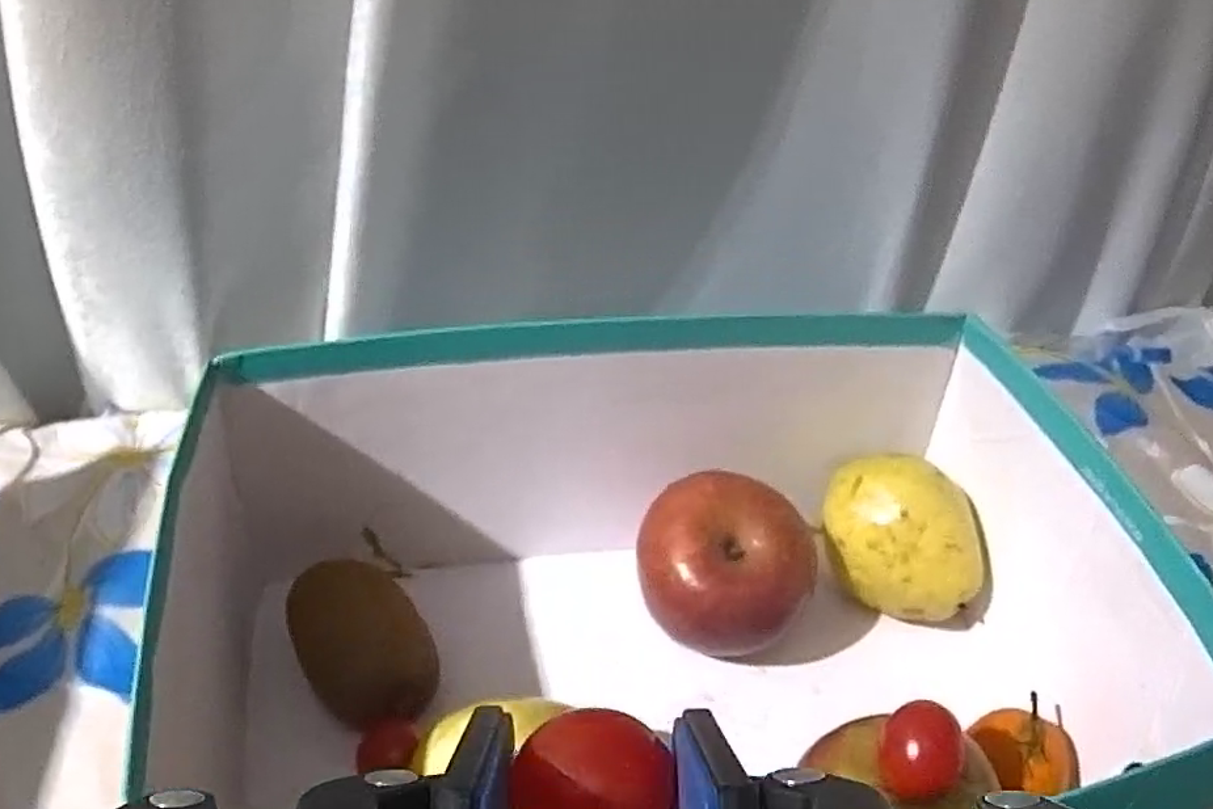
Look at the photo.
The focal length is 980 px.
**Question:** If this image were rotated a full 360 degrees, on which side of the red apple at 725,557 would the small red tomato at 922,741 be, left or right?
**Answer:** right

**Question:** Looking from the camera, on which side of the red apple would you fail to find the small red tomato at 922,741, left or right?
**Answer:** left

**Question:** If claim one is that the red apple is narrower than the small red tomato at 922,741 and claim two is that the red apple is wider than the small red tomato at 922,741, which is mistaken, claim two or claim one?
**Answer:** claim one

